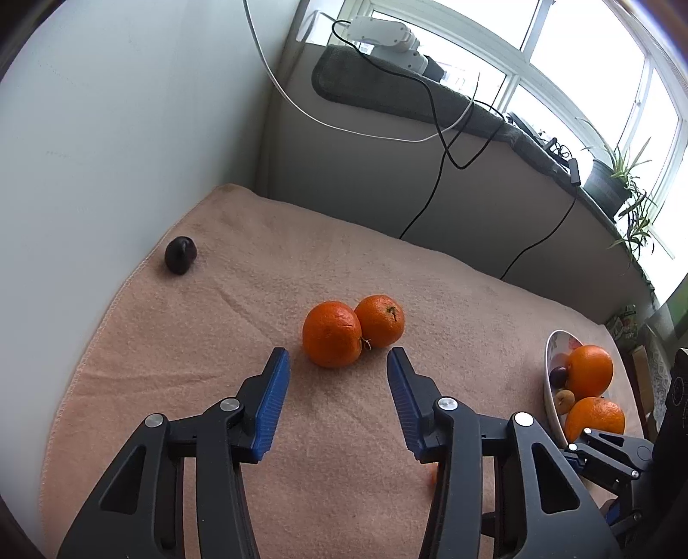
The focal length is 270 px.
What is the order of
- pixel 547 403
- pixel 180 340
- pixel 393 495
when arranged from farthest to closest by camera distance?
pixel 547 403 > pixel 180 340 > pixel 393 495

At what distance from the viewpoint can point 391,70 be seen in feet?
0.868

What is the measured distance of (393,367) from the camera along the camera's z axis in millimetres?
106

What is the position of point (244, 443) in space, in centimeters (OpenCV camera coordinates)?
(-2.7, 4.6, 6.4)

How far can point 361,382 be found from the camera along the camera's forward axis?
163 mm

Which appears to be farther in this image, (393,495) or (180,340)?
(180,340)

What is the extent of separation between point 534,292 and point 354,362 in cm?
54.8

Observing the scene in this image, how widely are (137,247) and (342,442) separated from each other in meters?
0.187

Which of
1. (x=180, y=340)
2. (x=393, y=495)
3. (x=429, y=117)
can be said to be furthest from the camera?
(x=429, y=117)

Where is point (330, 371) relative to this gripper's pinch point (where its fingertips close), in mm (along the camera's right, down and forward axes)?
(-5, 20, 32)

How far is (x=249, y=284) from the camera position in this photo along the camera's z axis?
7.40 inches

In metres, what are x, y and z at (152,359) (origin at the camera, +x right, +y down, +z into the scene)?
(-0.111, 0.044, 0.124)

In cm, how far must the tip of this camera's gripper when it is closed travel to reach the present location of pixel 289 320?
6.0

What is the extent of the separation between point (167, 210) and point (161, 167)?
4.1 cm

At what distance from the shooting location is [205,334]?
0.492 feet

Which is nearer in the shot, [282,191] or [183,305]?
[183,305]

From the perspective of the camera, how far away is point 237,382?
0.137 m

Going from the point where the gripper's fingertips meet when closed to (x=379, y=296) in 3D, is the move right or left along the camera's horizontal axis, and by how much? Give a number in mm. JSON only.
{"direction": "right", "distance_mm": 28}

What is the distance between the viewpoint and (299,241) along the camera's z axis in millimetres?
237

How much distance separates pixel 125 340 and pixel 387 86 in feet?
1.302

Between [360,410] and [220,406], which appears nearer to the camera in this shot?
[220,406]

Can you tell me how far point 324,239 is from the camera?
0.251 m

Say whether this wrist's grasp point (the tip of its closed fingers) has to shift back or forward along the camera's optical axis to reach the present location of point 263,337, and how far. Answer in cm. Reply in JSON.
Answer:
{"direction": "forward", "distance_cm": 3.3}

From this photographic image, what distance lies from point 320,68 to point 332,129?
96 millimetres

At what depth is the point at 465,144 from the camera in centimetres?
31.9

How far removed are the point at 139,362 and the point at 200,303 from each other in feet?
0.197

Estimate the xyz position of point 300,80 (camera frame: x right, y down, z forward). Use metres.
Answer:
(-0.053, -0.287, 0.285)
